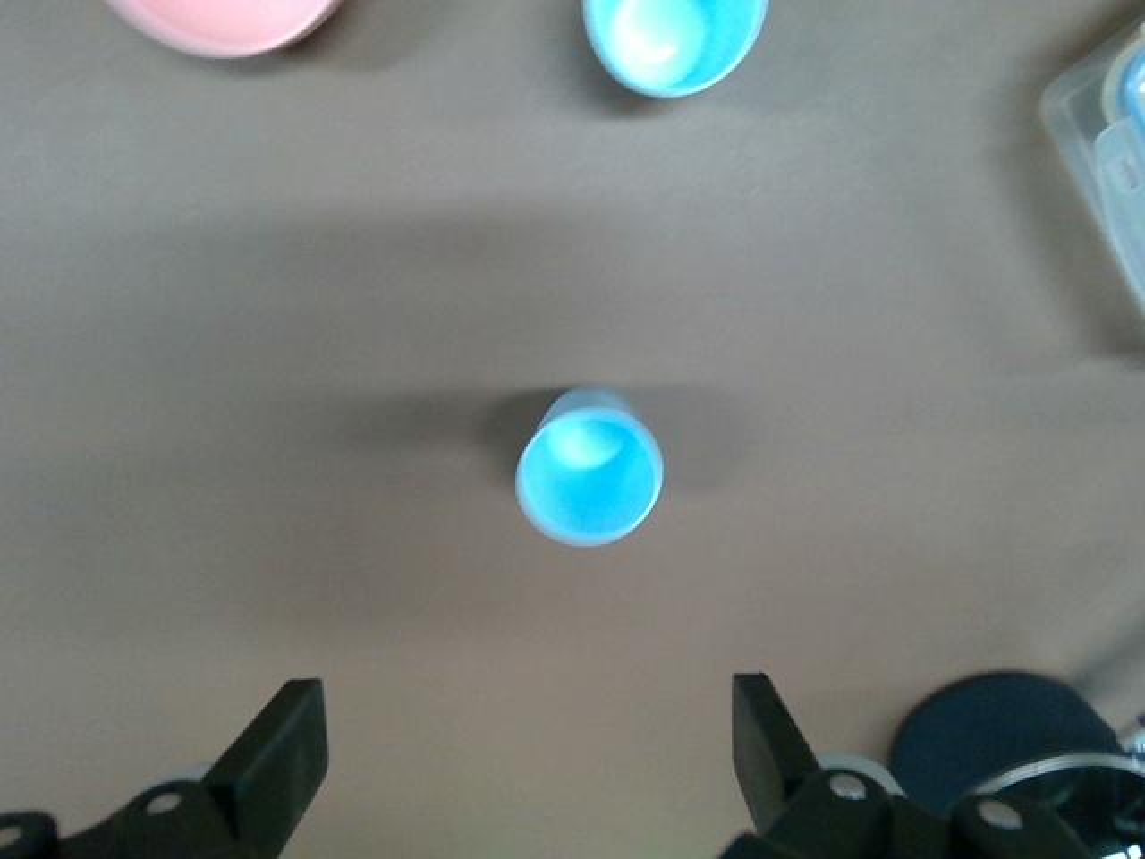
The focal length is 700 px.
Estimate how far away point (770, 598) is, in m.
0.489
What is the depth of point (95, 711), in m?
0.531
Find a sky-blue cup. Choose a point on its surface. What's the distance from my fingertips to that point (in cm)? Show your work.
Where the fingertips would meet: pixel (531, 684), depth ~ 16.4 cm
Sky-blue cup: pixel (591, 469), depth ~ 45.0 cm
Ahead = object depth - fingertip depth = 45.0 - 16.4 = 28.6 cm
Right of the fingertips ~ 2.0 cm
Down from the fingertips ~ -3.6 cm
Total distance = sqrt(ahead**2 + right**2 + down**2) = sqrt(28.6**2 + 2.0**2 + (-3.6)**2) = 28.9 cm
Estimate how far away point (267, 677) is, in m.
0.518
